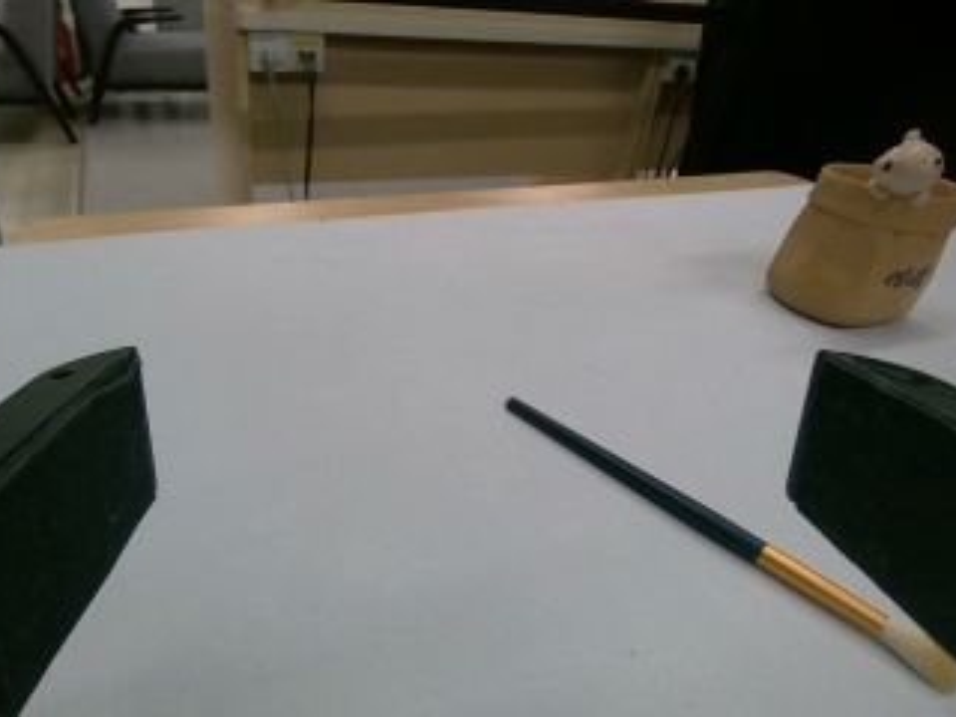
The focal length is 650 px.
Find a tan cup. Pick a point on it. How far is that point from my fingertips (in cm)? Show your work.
Where the fingertips would meet: at (460, 369), depth ≈ 11.2 cm
Tan cup: at (861, 249), depth ≈ 34.8 cm
Forward = object depth - fingertip depth = 34.8 - 11.2 = 23.6 cm
Right of the fingertips ≈ 23.8 cm
Down from the fingertips ≈ -6.1 cm
Total distance = √(forward² + right² + down²) = √(23.6² + 23.8² + (-6.1)²) = 34.1 cm
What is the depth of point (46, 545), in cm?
6.7
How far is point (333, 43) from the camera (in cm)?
153.9
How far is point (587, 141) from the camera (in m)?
1.94
